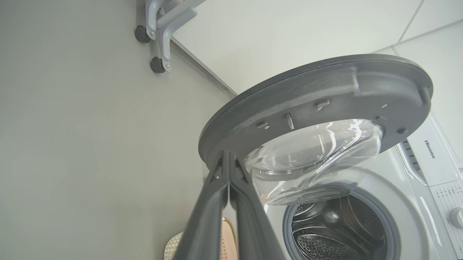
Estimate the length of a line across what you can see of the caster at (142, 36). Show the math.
Actual size ≈ 7.1 cm
Edges: (137, 26), (145, 43)
Size in pixels = √((145 − 137)² + (43 − 26)²) = 19 px
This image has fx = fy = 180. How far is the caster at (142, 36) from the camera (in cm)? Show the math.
Distance from the camera = focal length × actual size ÷ size in pixels = 180 × 7.1 ÷ 19 = 67.3 cm
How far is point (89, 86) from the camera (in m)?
0.458
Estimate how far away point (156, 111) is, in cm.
64.9
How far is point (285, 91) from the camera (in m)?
0.222
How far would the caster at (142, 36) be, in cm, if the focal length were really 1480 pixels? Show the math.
Distance from the camera = focal length × actual size ÷ size in pixels = 1480 × 7.1 ÷ 19 = 553.1 cm
